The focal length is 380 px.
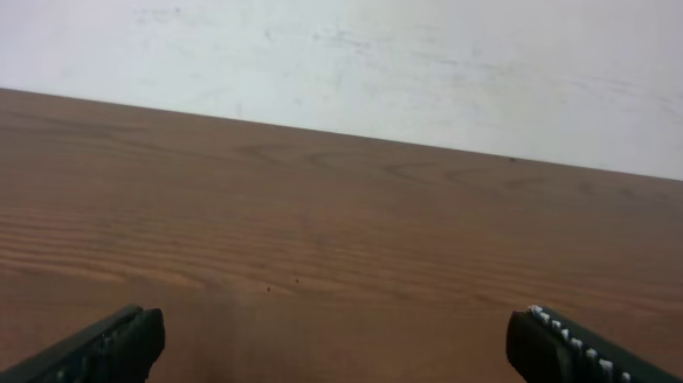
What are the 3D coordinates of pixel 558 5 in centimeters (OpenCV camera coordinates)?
(31.3, -26.9, 54.7)

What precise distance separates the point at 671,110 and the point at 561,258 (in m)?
0.45

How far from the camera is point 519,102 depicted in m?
0.62

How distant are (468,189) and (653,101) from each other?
1.304ft

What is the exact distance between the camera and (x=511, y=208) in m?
0.51

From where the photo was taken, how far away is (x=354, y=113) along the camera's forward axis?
23.87 inches

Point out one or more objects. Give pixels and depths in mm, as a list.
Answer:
- white wall (429, 54): 568 mm

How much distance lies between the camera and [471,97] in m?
0.61

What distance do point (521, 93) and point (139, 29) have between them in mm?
577

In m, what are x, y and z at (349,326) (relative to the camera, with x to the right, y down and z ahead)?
(0.006, 0.105, 0.295)

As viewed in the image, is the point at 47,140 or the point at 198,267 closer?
the point at 198,267

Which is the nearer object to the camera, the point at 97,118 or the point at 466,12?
the point at 97,118

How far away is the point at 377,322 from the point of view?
30.4 centimetres

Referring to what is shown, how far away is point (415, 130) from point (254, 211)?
339mm

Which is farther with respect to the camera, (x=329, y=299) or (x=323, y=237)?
(x=323, y=237)

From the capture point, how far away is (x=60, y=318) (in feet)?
0.83

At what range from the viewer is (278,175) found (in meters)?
0.47

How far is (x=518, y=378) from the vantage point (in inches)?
11.16
